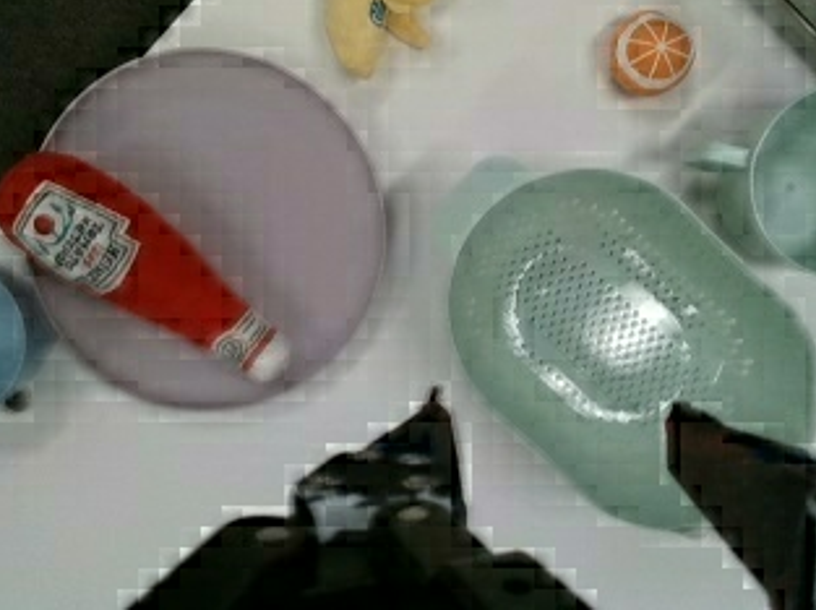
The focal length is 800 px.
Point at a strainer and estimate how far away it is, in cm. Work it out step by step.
Pixel: (619, 321)
Edge pixels: (533, 440), (724, 248)
Span in pixels = √((724 - 533)² + (440 - 248)²) = 271 px
Real span ≈ 17.5 cm
Depth = focal length × real span / span in pixels = 800 × 17.5 / 271 = 51.7 cm
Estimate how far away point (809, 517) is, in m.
0.125
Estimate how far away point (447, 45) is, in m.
0.591
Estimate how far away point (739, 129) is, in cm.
59.8
